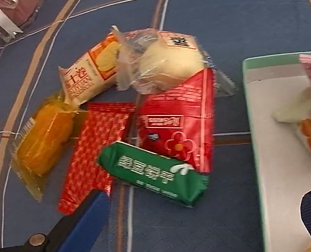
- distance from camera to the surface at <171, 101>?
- 16.1 cm
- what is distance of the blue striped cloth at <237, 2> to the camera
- 24.4 cm
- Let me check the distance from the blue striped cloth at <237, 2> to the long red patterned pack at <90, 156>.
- 24.4 cm
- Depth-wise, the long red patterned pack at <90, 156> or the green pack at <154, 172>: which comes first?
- the green pack
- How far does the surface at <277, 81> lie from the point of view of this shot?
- 18.4 cm
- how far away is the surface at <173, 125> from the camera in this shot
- 15.8 cm
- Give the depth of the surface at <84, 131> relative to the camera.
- 22.8 cm
